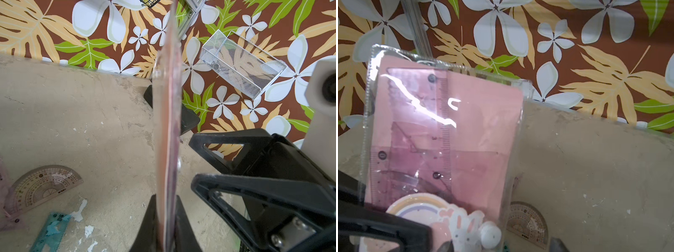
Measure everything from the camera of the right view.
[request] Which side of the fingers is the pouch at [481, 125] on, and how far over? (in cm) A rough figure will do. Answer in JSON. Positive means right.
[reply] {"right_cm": -1}
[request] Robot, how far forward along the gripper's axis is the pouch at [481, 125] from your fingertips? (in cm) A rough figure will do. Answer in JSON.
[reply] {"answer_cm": 4}
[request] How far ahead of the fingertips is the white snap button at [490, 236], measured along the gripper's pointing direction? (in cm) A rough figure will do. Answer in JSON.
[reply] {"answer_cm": 1}
